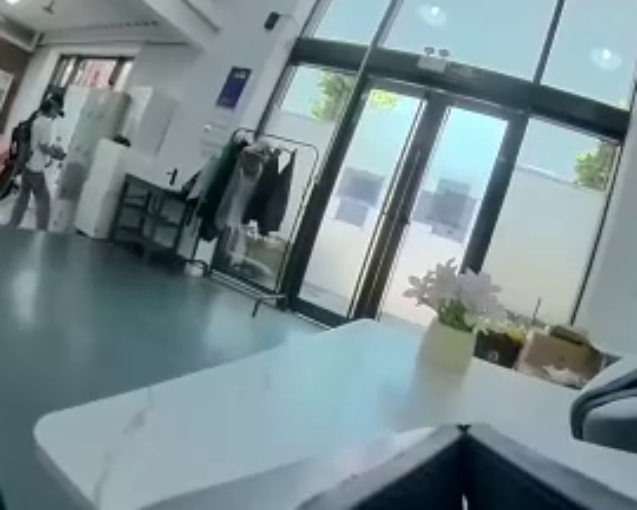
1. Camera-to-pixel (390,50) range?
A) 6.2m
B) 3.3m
B
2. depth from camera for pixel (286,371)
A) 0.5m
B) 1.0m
A
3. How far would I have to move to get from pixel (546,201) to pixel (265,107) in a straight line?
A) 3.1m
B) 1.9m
A
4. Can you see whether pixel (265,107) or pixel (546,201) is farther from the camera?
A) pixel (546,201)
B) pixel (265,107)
B
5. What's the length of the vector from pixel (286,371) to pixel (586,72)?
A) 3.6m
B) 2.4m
A
